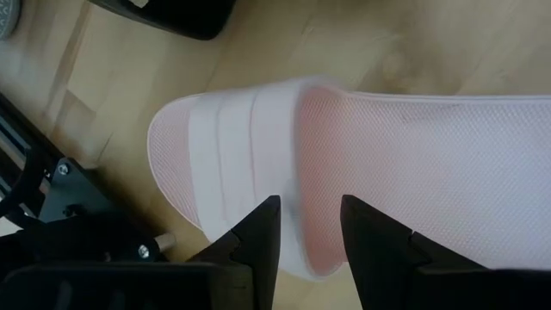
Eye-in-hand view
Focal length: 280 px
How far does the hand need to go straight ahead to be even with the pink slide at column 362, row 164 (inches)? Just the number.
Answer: 1.6
